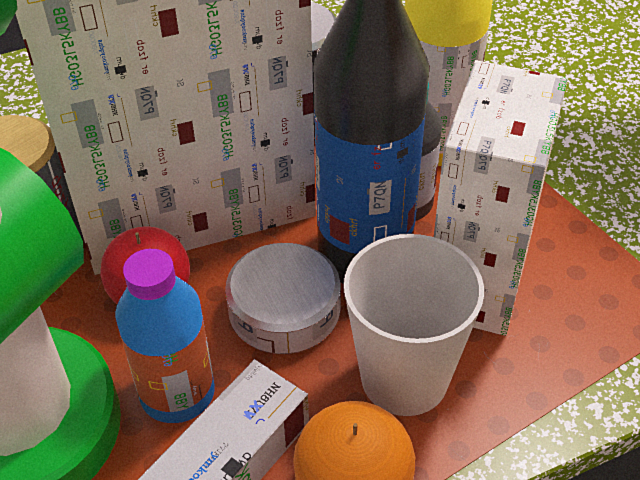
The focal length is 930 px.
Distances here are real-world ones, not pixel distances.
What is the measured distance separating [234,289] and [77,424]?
147 millimetres

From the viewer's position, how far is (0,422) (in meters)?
0.565

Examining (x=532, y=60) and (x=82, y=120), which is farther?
(x=532, y=60)

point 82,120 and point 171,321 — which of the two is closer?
point 171,321

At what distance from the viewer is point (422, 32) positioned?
719 mm

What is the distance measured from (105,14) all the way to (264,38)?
109 millimetres

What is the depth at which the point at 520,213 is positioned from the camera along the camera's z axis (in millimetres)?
596

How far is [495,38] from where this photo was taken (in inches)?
37.00

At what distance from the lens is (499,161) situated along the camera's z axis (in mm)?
570

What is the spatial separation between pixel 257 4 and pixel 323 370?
10.27 inches

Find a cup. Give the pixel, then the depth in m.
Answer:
[413,306], 0.658 m

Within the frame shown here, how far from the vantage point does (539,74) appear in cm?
62.0

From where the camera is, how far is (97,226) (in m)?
0.699

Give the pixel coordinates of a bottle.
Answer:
[164,339]

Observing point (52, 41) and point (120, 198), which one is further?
point (120, 198)

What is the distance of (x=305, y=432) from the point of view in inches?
22.65

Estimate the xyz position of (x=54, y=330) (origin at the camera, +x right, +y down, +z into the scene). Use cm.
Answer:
(-18.8, 6.4, 65.7)

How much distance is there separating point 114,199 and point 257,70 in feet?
0.476

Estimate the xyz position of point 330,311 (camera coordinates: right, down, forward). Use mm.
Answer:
(8, 52, 670)
